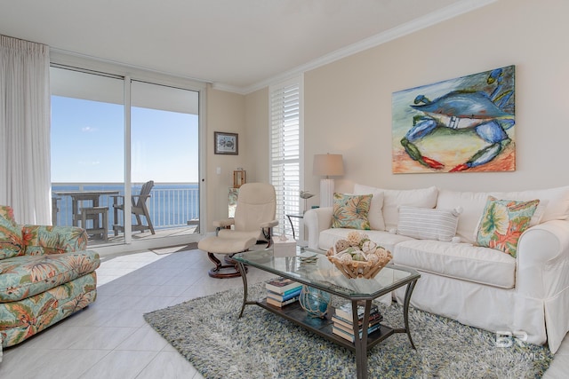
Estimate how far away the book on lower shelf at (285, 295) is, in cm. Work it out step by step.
Edges: (266, 296), (299, 293)
Physical size ≈ 23.5 cm
Size in the image = √((299 - 266)² + (296 - 293)²) = 33 px
Focal length ≈ 320 px
Distance = focal length × physical size / size in the image = 320 × 23.5 / 33 = 227.9 cm
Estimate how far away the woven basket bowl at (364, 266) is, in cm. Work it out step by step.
Edges: (328, 259), (391, 256)
Physical size ≈ 34.9 cm
Size in the image = √((391 - 328)² + (259 - 256)²) = 63 px
Distance = focal length × physical size / size in the image = 320 × 34.9 / 63 = 177.3 cm
